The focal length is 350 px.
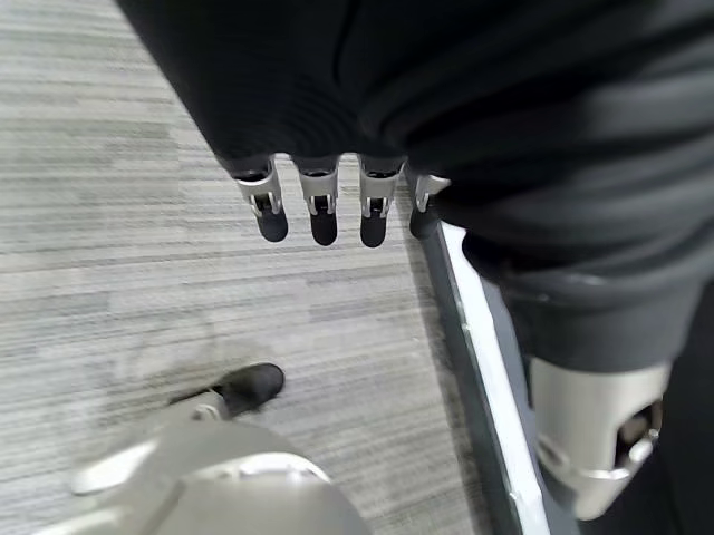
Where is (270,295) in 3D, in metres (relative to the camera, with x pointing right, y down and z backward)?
(-0.168, 0.014, -0.621)

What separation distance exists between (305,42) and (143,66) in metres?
0.814

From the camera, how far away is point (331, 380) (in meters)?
0.621

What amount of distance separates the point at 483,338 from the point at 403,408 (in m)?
0.207

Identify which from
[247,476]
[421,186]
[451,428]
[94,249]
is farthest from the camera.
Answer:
[451,428]

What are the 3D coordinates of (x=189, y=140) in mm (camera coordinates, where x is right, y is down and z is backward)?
(-324, -272, -643)

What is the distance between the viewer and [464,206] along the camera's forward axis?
63 mm

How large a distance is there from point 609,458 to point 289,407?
57.3cm

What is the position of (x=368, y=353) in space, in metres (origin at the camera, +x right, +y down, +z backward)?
(0.008, 0.125, -0.657)

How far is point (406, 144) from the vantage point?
0.065 metres

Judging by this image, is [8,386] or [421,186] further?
[8,386]

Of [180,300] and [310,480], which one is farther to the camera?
[180,300]

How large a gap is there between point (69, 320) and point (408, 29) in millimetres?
650

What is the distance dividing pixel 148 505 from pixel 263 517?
5.9 centimetres

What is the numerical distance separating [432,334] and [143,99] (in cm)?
70.4

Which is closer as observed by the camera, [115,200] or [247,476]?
[247,476]

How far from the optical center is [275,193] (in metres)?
0.151

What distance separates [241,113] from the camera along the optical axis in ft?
0.243

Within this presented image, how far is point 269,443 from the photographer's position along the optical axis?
0.742 ft

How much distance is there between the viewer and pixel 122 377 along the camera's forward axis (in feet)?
1.707

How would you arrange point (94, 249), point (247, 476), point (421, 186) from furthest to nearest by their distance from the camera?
point (94, 249) > point (247, 476) > point (421, 186)

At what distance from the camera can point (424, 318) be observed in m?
0.714

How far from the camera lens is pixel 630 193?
0.045 metres
